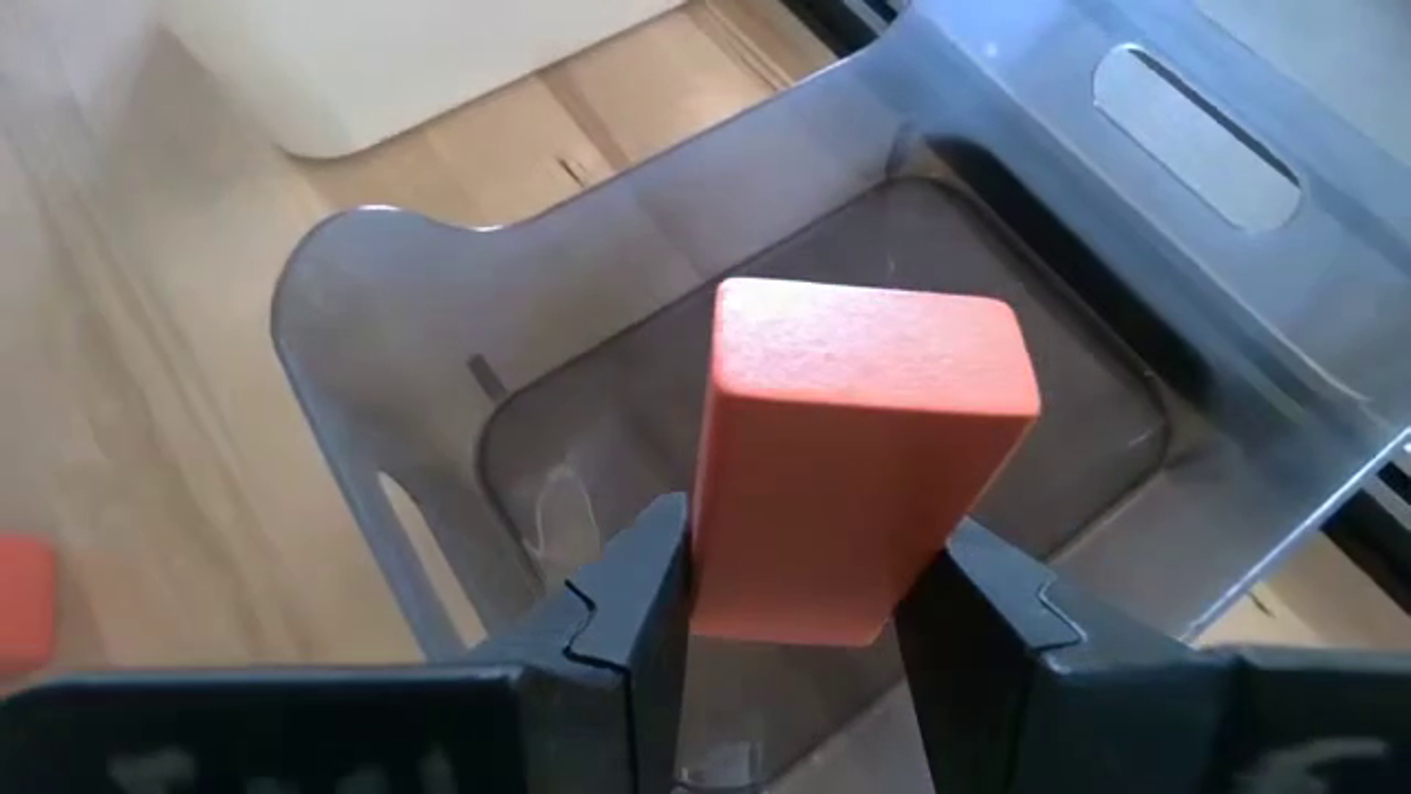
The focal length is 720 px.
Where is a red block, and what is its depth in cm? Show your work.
Location: (856, 451)
Endpoints: (697, 454), (994, 479)
Apparent size = sqrt((994 - 697)^2 + (479 - 454)^2) = 298 px
True size ≈ 3.1 cm
Distance from the camera = focal length * true size / apparent size = 720 * 3.1 / 298 = 7.5 cm
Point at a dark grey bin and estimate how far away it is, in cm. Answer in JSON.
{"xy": [442, 287], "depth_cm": 15.3}
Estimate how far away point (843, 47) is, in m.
0.258
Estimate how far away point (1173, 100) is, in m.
0.174
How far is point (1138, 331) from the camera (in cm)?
21.2
